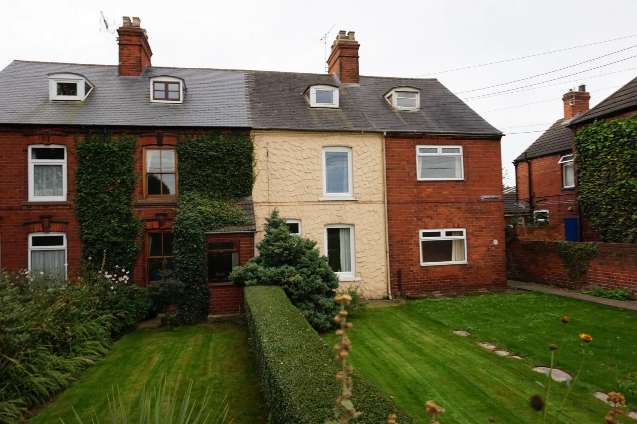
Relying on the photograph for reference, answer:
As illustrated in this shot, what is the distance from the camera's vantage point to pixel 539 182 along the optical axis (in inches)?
848

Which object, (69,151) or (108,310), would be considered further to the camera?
(69,151)

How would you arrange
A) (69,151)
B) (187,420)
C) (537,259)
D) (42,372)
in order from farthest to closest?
(537,259) > (69,151) > (42,372) > (187,420)

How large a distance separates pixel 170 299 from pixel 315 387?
317 inches

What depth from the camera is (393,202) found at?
13.7 meters

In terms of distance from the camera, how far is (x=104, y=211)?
11766mm

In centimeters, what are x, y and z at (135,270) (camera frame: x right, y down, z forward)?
(-568, 181, 1191)

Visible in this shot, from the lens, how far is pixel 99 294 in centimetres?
1009

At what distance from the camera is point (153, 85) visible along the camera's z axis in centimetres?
1369

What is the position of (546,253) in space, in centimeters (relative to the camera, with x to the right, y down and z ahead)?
(879, 161, 1477)

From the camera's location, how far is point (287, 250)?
10320mm

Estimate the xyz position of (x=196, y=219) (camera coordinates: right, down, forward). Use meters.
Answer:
(-3.65, 0.24, 11.50)

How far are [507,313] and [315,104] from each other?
9.59 metres

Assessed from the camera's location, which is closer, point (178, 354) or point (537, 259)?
point (178, 354)

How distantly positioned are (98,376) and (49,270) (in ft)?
12.7

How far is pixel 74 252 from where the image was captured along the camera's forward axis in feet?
38.3

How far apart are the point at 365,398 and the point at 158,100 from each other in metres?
13.3

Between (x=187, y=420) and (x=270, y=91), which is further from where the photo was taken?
(x=270, y=91)

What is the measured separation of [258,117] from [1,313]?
934 cm

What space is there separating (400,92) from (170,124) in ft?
29.1

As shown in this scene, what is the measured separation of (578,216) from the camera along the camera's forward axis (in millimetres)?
16359

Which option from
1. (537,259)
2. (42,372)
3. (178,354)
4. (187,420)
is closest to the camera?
(187,420)

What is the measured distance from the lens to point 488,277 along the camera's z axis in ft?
47.1
